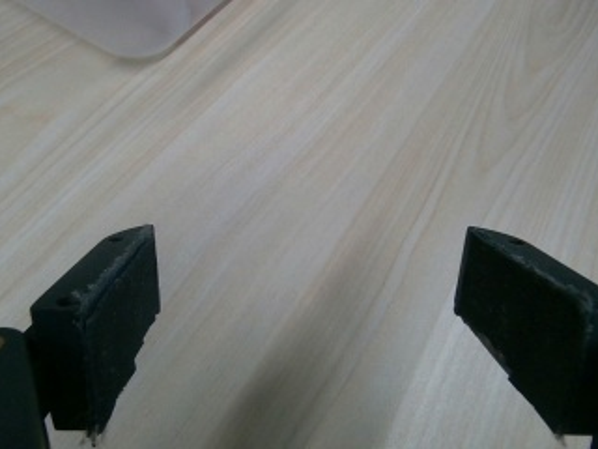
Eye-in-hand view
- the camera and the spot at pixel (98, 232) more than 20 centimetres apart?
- no
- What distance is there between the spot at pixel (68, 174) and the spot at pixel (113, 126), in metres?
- around 0.029 metres
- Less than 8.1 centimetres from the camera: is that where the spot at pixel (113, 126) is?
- no
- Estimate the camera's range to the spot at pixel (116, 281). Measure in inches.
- around 2.8 inches
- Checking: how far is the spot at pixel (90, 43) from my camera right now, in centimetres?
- around 19.1 centimetres
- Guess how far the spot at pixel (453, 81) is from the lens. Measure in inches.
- around 8.5 inches
